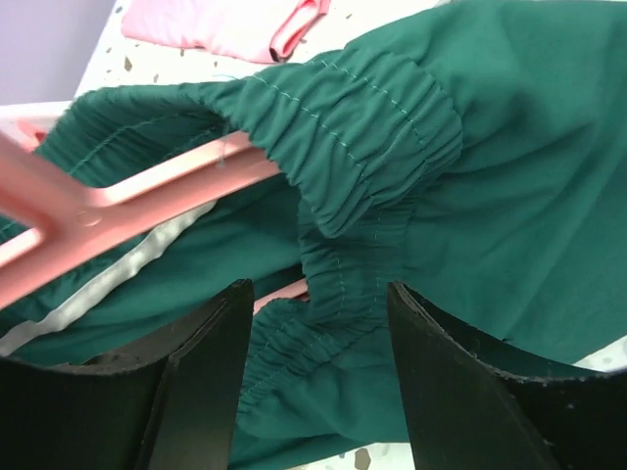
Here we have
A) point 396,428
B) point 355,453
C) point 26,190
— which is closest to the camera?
point 26,190

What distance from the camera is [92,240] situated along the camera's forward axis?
112mm

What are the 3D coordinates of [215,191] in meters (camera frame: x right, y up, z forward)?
(-0.034, 0.016, 0.121)

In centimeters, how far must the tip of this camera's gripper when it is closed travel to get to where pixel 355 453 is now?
25.1

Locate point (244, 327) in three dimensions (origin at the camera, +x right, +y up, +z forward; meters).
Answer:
(-0.026, -0.030, 0.132)

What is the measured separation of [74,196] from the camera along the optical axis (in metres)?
0.100

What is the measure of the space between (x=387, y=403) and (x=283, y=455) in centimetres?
9.5

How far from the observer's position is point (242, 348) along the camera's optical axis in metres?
0.128

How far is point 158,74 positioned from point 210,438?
55.2 centimetres

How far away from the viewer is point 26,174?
0.291 feet

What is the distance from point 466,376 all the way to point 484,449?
0.012m

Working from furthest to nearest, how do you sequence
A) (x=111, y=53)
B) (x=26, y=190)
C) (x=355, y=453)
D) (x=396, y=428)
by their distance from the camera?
(x=111, y=53) → (x=355, y=453) → (x=396, y=428) → (x=26, y=190)

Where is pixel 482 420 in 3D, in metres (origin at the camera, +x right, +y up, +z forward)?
(0.026, -0.029, 0.061)

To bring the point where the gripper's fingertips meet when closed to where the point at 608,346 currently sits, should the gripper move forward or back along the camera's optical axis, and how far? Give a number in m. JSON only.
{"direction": "forward", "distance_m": 0.133}

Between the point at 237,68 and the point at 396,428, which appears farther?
the point at 237,68

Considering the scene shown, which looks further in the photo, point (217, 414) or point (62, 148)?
point (62, 148)

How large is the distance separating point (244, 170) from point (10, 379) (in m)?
0.091

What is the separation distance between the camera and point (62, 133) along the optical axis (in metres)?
0.141

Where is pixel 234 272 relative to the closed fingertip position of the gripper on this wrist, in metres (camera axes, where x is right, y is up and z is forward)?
(-0.039, 0.003, 0.032)

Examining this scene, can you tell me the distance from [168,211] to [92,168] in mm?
52

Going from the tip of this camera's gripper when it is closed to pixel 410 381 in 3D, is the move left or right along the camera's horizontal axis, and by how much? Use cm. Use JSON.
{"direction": "right", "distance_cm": 2.7}

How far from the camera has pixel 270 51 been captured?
0.442m

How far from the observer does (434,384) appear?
0.283 feet

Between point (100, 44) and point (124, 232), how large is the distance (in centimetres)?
63.3

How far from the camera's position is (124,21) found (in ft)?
1.866

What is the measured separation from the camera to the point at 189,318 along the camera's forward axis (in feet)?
0.330

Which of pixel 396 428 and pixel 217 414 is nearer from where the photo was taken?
pixel 217 414
